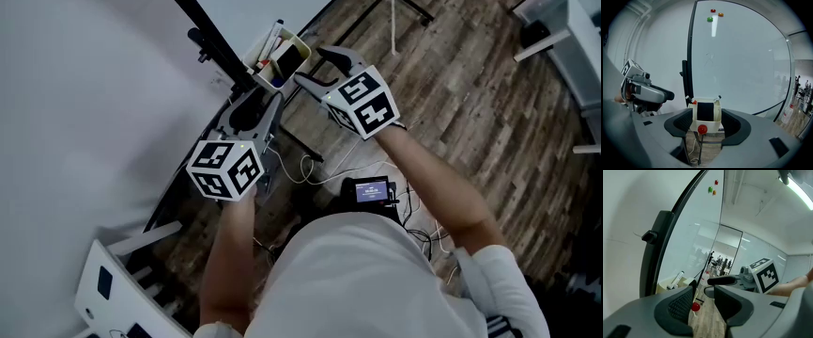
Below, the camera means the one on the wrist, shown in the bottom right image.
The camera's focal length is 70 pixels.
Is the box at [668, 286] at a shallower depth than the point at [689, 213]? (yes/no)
Yes
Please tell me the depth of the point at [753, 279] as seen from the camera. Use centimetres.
13.9
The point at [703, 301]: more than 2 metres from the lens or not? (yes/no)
No
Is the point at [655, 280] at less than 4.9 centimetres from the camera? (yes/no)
No
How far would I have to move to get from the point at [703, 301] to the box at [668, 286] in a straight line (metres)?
1.465
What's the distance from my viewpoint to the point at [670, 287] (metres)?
0.118
